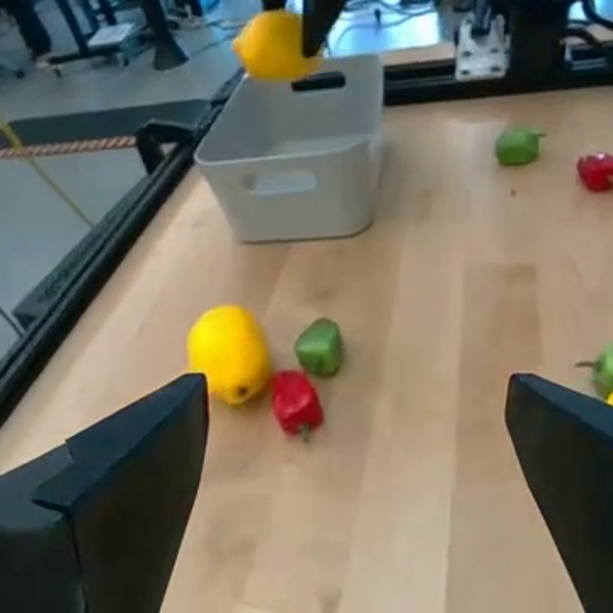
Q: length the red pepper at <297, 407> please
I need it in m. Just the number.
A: 0.040
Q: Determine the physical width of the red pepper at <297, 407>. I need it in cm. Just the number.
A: 2.5
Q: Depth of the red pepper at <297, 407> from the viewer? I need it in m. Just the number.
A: 0.313
